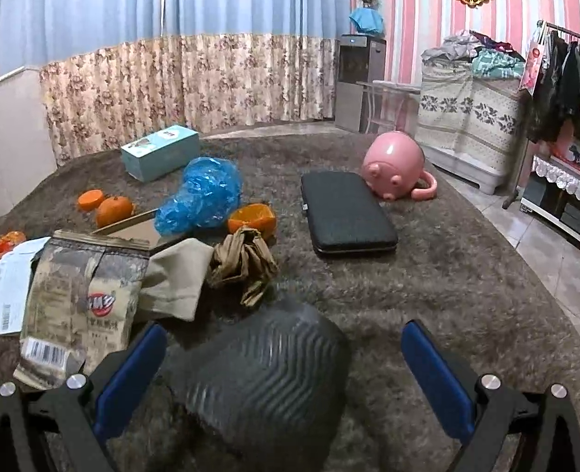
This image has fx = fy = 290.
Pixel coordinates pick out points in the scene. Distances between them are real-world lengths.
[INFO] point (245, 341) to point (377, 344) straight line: 9 centimeters
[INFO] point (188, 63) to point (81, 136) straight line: 106 centimeters
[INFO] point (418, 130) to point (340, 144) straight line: 187 centimeters
